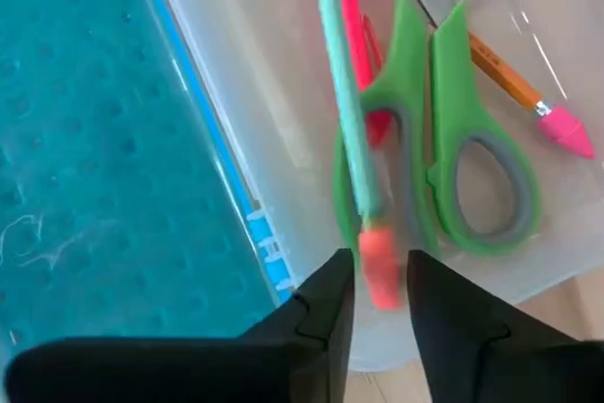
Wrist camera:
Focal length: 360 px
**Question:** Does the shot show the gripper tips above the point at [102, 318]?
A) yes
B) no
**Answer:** A

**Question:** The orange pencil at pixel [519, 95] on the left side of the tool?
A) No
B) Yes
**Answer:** A

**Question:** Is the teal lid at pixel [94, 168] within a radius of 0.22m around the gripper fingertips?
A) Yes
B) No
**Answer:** A

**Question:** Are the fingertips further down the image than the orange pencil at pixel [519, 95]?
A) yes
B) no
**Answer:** A

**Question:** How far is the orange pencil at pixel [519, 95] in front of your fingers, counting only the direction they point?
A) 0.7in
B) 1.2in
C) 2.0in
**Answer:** C

